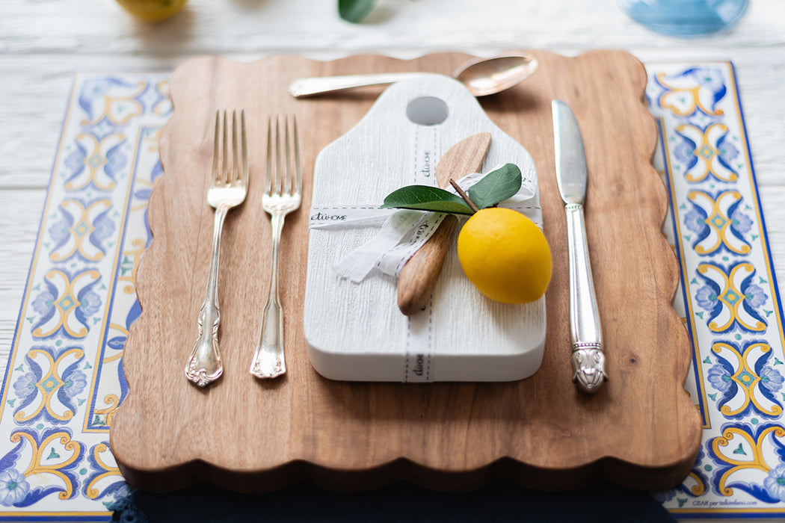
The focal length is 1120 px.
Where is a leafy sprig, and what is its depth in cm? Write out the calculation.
Pixel: (452, 201)
Edge pixels: (381, 207), (521, 182)
Apparent span = √((521 − 381)² + (207 − 182)²) = 142 px
Actual span ≈ 8.8 cm
Depth = focal length × actual span / apparent span = 1120 × 8.8 / 142 = 69.4 cm
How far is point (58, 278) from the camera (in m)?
0.789
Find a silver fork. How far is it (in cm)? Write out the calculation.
Pixel: (223, 202)
Edge pixels: (202, 385), (235, 113)
Apparent span = √((235 − 202)² + (385 − 113)²) = 274 px
Actual span ≈ 18.0 cm
Depth = focal length × actual span / apparent span = 1120 × 18.0 / 274 = 73.6 cm
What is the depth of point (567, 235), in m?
0.738
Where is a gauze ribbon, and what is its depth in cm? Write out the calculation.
Pixel: (399, 231)
Edge pixels: (310, 227), (533, 196)
Apparent span = √((533 − 310)² + (227 − 196)²) = 225 px
Actual span ≈ 14.0 cm
Depth = focal length × actual span / apparent span = 1120 × 14.0 / 225 = 69.7 cm
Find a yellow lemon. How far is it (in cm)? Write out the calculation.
Pixel: (505, 255)
Edge pixels: (471, 217), (540, 296)
Apparent span = √((540 − 471)² + (296 − 217)²) = 105 px
Actual span ≈ 6.1 cm
Depth = focal length × actual span / apparent span = 1120 × 6.1 / 105 = 65.1 cm
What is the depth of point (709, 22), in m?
0.940
